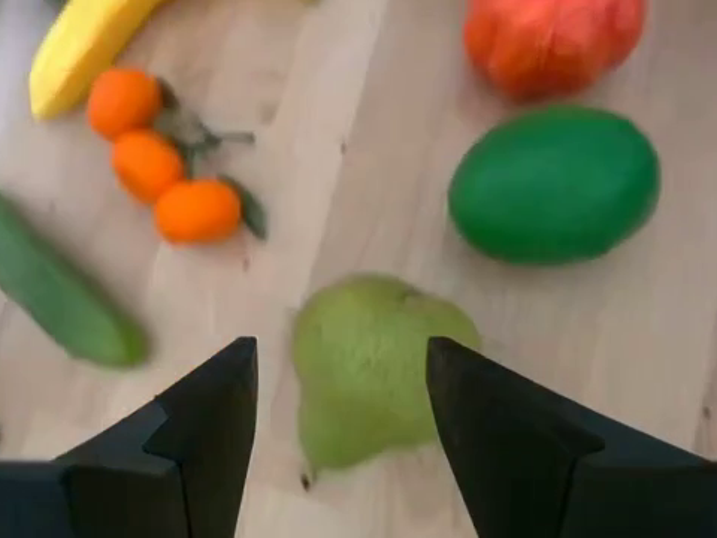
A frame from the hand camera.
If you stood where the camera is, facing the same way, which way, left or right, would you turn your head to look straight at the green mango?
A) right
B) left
A
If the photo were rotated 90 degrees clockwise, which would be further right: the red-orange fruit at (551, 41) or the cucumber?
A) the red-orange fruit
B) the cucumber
A
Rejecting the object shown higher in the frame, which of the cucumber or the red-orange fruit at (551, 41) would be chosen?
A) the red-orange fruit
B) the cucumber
B
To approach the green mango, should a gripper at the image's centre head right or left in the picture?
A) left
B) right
B
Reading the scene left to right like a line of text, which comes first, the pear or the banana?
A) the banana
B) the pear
A
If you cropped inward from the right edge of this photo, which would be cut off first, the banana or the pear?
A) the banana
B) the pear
B
